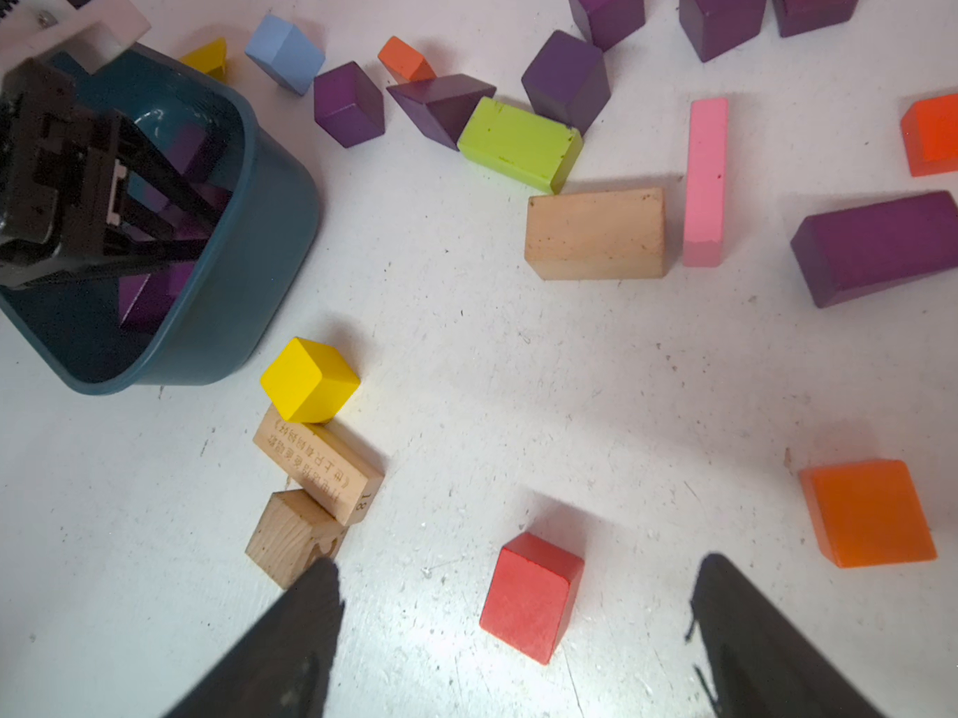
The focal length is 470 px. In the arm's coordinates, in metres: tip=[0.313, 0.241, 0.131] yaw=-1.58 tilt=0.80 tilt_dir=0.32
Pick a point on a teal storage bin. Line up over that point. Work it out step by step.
Teal storage bin: at (215, 324)
Where the gripper would land: (605, 520)
Gap right in the picture ≈ -0.198 m
Gap up in the picture ≈ 0.087 m
Picture right, in the arm's axes = (cos(yaw), sin(yaw)) = (cos(-1.58), sin(-1.58)) = (-0.009, -1.000)
Picture up, in the arm's axes = (-sin(yaw), cos(yaw)) = (1.000, -0.009)
Move = gap right × picture right + gap up × picture up = -0.198 × (-0.009, -1.000) + 0.087 × (1.000, -0.009) = (0.089, 0.197) m
New position = tip + move = (0.313, 0.241) + (0.089, 0.197) = (0.402, 0.438) m
Length of the move = √(0.089² + 0.197²) = 0.216 m
Lined up before moving (within 0.02 m)? 0.216 ≥ 0.02, so no
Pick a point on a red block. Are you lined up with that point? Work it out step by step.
Red block: at (536, 576)
Where the gripper would land: (605, 520)
Gap right in the picture ≈ -0.023 m
Gap up in the picture ≈ -0.017 m
Picture right, in the arm's axes = (cos(yaw), sin(yaw)) = (cos(-1.58), sin(-1.58)) = (-0.009, -1.000)
Picture up, in the arm's axes = (-sin(yaw), cos(yaw)) = (1.000, -0.009)
Move = gap right × picture right + gap up × picture up = -0.023 × (-0.009, -1.000) + (-0.017) × (1.000, -0.009) = (-0.017, 0.023) m
New position = tip + move = (0.313, 0.241) + (-0.017, 0.023) = (0.296, 0.264) m
Length of the move = √((-0.017)² + 0.023²) = 0.029 m
Lined up (within 0.02 m)? 0.029 ≥ 0.02, so no
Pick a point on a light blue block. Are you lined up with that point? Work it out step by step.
Light blue block: at (285, 53)
Where the gripper would land: (605, 520)
Gap right in the picture ≈ -0.192 m
Gap up in the picture ≈ 0.261 m
Picture right, in the arm's axes = (cos(yaw), sin(yaw)) = (cos(-1.58), sin(-1.58)) = (-0.009, -1.000)
Picture up, in the arm's axes = (-sin(yaw), cos(yaw)) = (1.000, -0.009)
Move = gap right × picture right + gap up × picture up = -0.192 × (-0.009, -1.000) + 0.261 × (1.000, -0.009) = (0.263, 0.190) m
New position = tip + move = (0.313, 0.241) + (0.263, 0.190) = (0.576, 0.431) m
Length of the move = √(0.263² + 0.190²) = 0.324 m
Lined up (within 0.02 m)? 0.324 ≥ 0.02, so no
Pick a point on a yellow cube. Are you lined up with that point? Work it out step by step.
Yellow cube: at (308, 382)
Where the gripper would land: (605, 520)
Gap right in the picture ≈ -0.143 m
Gap up in the picture ≈ 0.058 m
Picture right, in the arm's axes = (cos(yaw), sin(yaw)) = (cos(-1.58), sin(-1.58)) = (-0.009, -1.000)
Picture up, in the arm's axes = (-sin(yaw), cos(yaw)) = (1.000, -0.009)
Move = gap right × picture right + gap up × picture up = -0.143 × (-0.009, -1.000) + 0.058 × (1.000, -0.009) = (0.059, 0.142) m
New position = tip + move = (0.313, 0.241) + (0.059, 0.142) = (0.372, 0.383) m
Length of the move = √(0.059² + 0.142²) = 0.154 m
Lined up (within 0.02 m)? 0.154 ≥ 0.02, so no
